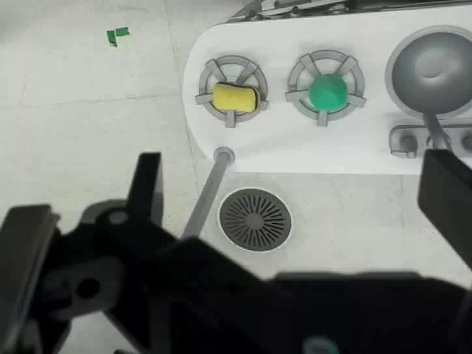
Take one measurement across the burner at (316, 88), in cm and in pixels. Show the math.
True size ≈ 13.3 cm
Edges: (291, 102), (358, 68)
Apparent size = √((358 − 291)² + (102 − 68)²) = 75 px
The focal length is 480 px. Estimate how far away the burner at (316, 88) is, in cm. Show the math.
Distance = focal length × true size ÷ apparent size = 480 × 13.3 ÷ 75 = 85.1 cm
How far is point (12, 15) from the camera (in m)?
1.51
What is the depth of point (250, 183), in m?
1.51
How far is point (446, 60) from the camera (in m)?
0.82
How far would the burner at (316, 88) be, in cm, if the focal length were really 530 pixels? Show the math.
Distance = focal length × true size ÷ apparent size = 530 × 13.3 ÷ 75 = 94.0 cm
